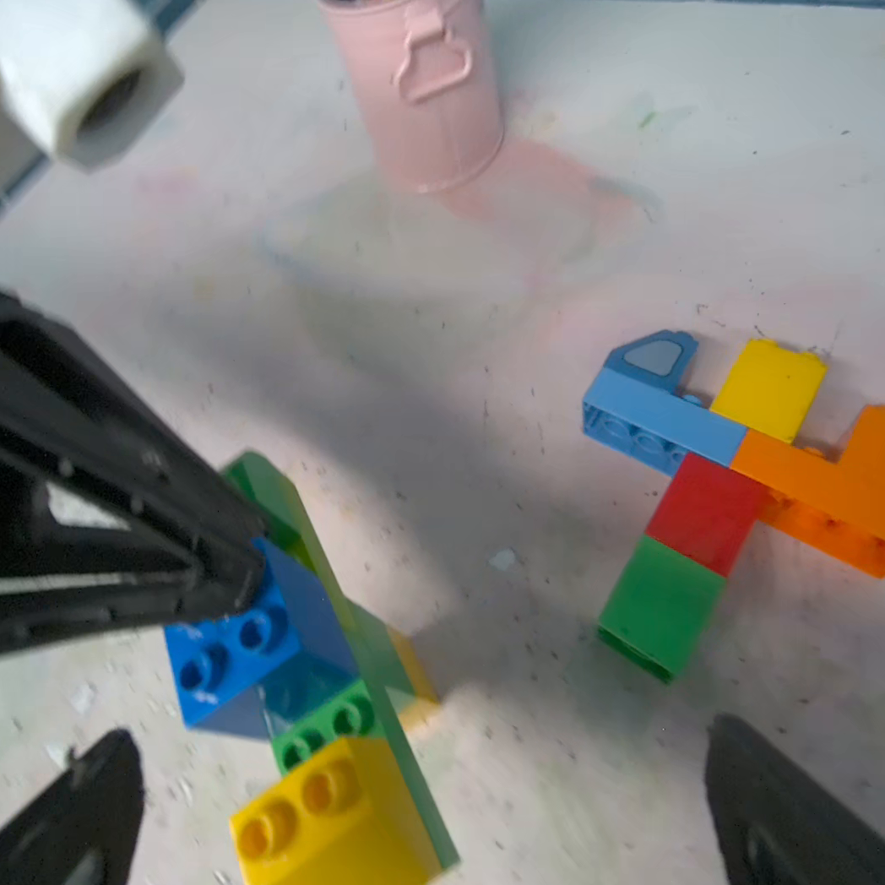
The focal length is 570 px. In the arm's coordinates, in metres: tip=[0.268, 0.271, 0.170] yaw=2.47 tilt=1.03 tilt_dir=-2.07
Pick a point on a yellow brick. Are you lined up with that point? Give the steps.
Yellow brick: pixel (330, 839)
Going straight down, the gripper lands at: (520, 774)
Offset right in the picture ≈ -0.024 m
Offset up in the picture ≈ -0.014 m
Picture right, in the arm's axes = (cos(yaw), sin(yaw)) = (cos(2.47), sin(2.47)) = (-0.783, 0.622)
Picture up, in the arm's axes = (-sin(yaw), cos(yaw)) = (-0.622, -0.783)
Move = offset right · picture right + offset up · picture up = -0.024 · (-0.783, 0.622) + (-0.014) · (-0.622, -0.783) = (0.028, -0.004) m
Target = tip + move = (0.268, 0.271) + (0.028, -0.004) = (0.296, 0.267) m
Distance to move = √(0.028² + (-0.004)²) = 0.028 m
Lined up (within 0.02 m)? 0.028 ≥ 0.02, so no
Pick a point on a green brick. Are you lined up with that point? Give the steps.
Green brick: pixel (663, 600)
Going straight down, the gripper lands at: (520, 774)
Offset right in the picture ≈ 0.061 m
Offset up in the picture ≈ 0.051 m
Picture right, in the arm's axes = (cos(yaw), sin(yaw)) = (cos(2.47), sin(2.47)) = (-0.783, 0.622)
Picture up, in the arm's axes = (-sin(yaw), cos(yaw)) = (-0.622, -0.783)
Move = offset right · picture right + offset up · picture up = 0.061 · (-0.783, 0.622) + 0.051 · (-0.622, -0.783) = (-0.079, -0.002) m
Target = tip + move = (0.268, 0.271) + (-0.079, -0.002) = (0.189, 0.269) m
Distance to move = √((-0.079)² + (-0.002)²) = 0.079 m
Lined up (within 0.02 m)? 0.079 ≥ 0.02, so no
